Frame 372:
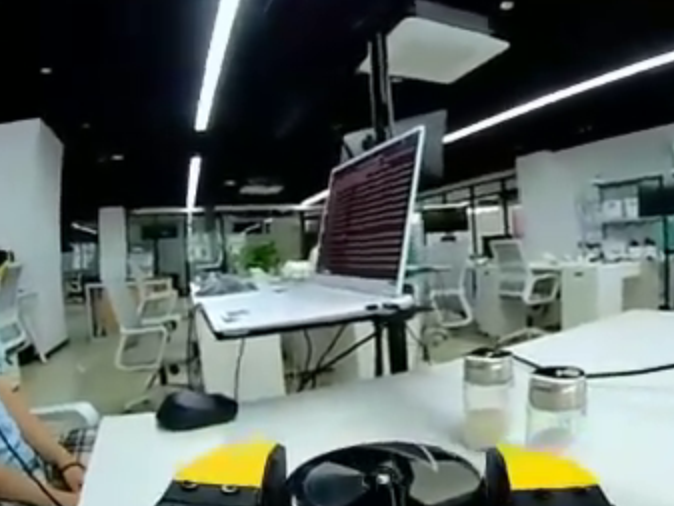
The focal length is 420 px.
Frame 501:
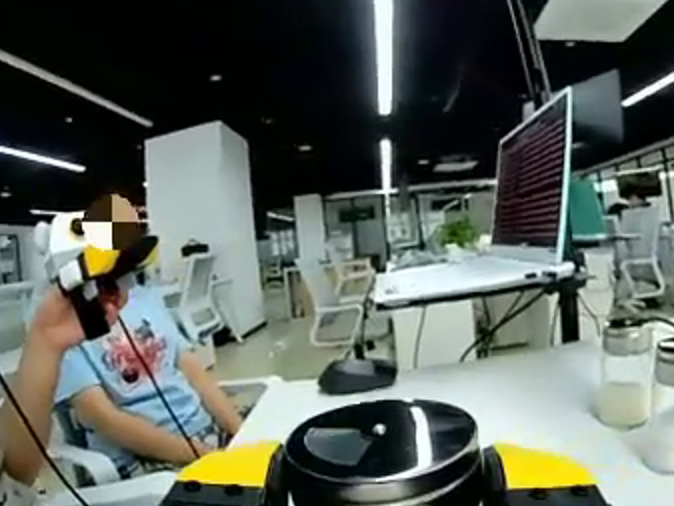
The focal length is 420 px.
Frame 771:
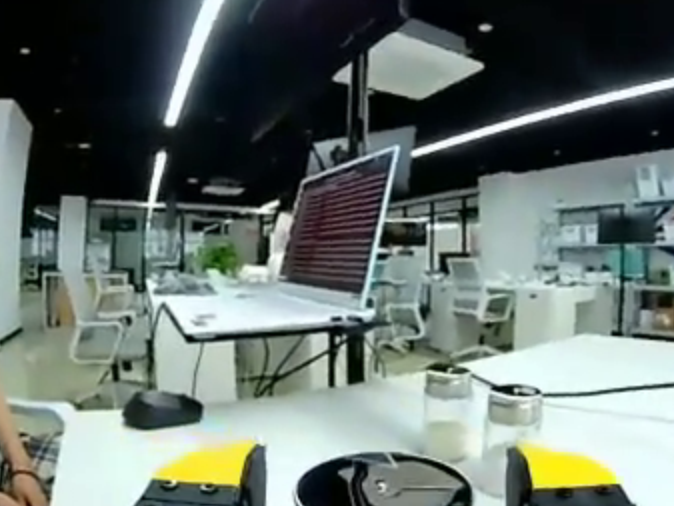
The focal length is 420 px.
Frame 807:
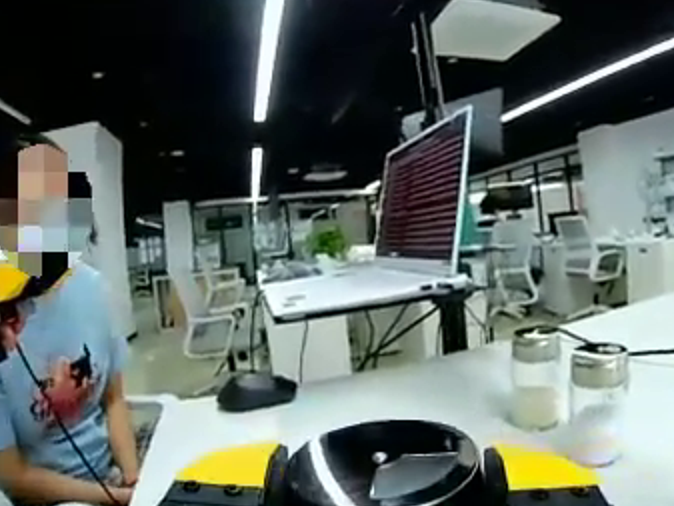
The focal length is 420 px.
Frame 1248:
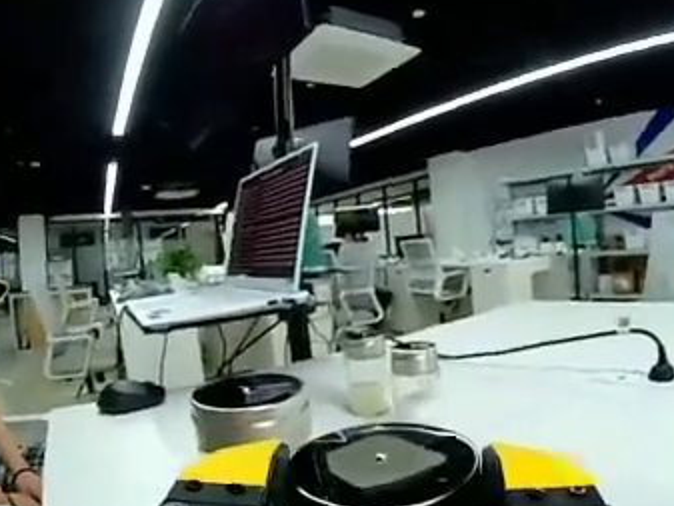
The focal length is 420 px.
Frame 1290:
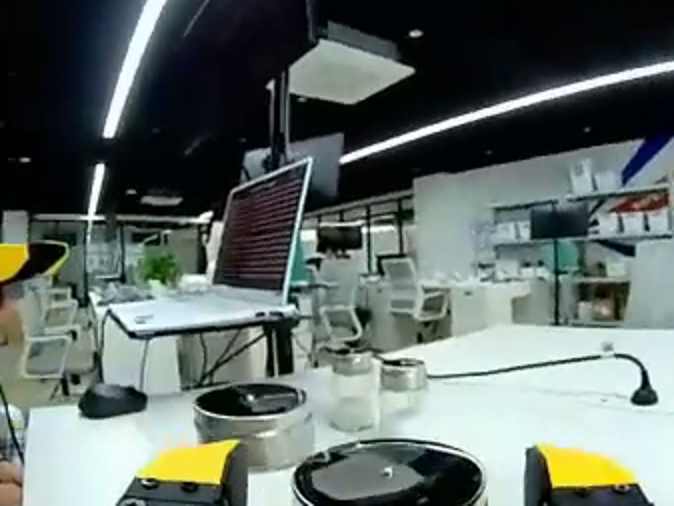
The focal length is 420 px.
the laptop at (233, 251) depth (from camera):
0.9 metres
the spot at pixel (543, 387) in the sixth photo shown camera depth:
0.5 metres
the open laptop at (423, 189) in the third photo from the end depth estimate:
0.7 metres
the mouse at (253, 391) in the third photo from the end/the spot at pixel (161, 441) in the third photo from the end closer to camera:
the spot at pixel (161, 441) in the third photo from the end
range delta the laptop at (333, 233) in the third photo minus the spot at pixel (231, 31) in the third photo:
-2.3 metres
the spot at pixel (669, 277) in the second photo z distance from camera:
3.0 metres
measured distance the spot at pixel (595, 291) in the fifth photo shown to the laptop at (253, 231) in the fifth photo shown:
4.9 metres
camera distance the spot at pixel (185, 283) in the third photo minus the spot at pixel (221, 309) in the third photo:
1.8 metres
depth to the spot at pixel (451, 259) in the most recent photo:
5.5 metres
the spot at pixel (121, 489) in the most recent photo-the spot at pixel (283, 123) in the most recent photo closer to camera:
the spot at pixel (121, 489) in the most recent photo
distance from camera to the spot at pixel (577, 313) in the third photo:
3.3 metres
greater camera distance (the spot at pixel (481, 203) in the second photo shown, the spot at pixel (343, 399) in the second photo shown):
the spot at pixel (481, 203) in the second photo shown
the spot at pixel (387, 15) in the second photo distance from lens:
2.6 metres
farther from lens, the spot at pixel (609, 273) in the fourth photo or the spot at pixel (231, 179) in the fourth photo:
the spot at pixel (231, 179) in the fourth photo
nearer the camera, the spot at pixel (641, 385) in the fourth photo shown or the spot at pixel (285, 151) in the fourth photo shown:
the spot at pixel (641, 385) in the fourth photo shown
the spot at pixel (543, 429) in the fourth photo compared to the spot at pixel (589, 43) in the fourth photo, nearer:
the spot at pixel (543, 429) in the fourth photo
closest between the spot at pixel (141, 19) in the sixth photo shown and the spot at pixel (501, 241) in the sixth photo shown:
the spot at pixel (141, 19) in the sixth photo shown
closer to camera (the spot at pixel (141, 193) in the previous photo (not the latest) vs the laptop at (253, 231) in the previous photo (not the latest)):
the laptop at (253, 231) in the previous photo (not the latest)
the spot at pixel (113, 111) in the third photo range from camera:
4.3 metres
